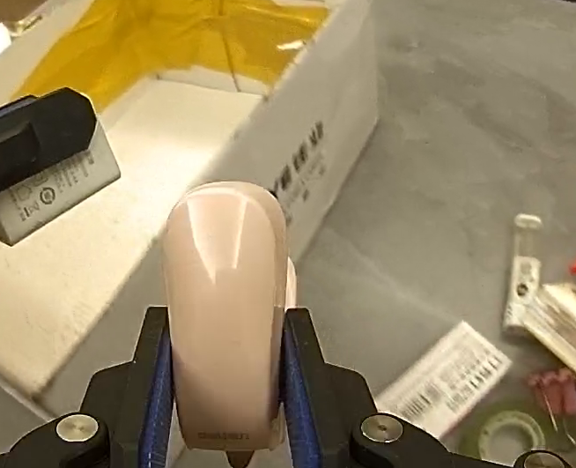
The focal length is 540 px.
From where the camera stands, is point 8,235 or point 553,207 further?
point 553,207

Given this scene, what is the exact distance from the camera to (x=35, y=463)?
0.068 meters

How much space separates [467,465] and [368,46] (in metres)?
0.308

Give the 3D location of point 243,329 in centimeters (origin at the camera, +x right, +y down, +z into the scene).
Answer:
(-0.9, 1.9, 10.7)

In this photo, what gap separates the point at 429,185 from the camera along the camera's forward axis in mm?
359

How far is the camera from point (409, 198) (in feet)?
1.164

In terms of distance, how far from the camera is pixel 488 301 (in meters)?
0.297

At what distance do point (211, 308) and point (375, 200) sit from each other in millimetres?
264

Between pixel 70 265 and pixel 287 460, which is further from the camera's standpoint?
pixel 70 265

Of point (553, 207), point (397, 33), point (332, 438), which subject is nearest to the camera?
point (332, 438)

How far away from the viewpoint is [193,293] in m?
0.107

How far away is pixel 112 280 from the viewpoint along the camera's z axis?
1.126 feet

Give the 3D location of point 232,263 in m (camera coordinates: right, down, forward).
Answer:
(-0.011, 0.006, 0.108)

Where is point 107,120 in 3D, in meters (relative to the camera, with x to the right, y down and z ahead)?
(-0.157, -0.099, 0.450)

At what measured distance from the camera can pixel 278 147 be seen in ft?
0.885

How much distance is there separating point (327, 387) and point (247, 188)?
0.045 meters

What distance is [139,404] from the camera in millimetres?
88

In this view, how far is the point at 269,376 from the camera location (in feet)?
0.355

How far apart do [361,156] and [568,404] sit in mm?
227

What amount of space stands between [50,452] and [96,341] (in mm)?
111

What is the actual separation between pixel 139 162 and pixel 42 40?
0.124 metres

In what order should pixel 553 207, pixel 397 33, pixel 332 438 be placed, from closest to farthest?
pixel 332 438 < pixel 553 207 < pixel 397 33

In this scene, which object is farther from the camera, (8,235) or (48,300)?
(48,300)
